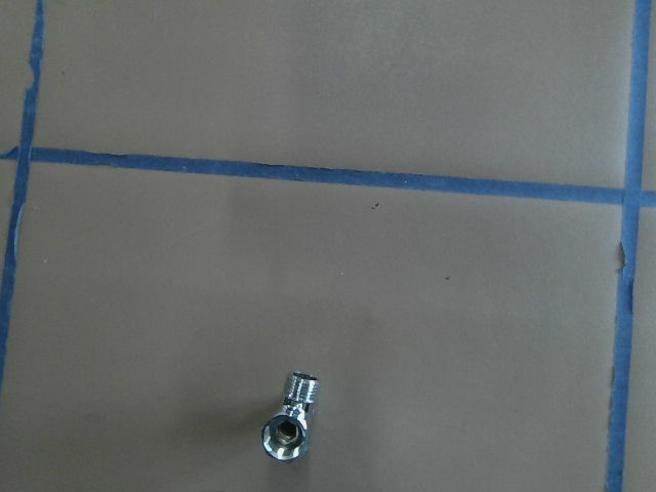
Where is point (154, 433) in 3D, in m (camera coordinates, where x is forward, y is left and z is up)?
(0.305, 0.113, -0.121)

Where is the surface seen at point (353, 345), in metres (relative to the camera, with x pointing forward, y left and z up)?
(0.302, -0.015, -0.065)

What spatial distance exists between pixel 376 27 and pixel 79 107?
0.678 feet

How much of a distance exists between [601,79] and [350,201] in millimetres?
180

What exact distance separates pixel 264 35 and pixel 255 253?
14.6 cm

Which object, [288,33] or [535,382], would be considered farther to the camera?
[288,33]

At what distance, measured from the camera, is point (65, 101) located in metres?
0.320

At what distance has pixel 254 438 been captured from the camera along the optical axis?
302mm

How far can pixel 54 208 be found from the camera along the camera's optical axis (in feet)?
1.038

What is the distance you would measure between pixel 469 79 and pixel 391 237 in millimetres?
115

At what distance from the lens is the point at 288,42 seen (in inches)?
12.44

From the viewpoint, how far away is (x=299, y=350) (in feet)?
0.996

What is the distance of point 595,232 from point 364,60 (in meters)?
0.185

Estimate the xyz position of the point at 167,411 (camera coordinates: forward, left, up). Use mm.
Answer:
(305, 104, -108)

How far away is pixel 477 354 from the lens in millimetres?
299

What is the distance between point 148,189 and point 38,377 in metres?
0.143

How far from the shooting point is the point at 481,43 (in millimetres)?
310

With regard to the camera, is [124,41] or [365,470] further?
[124,41]

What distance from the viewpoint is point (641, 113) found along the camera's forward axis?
0.302 metres

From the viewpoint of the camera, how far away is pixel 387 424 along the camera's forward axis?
298 mm
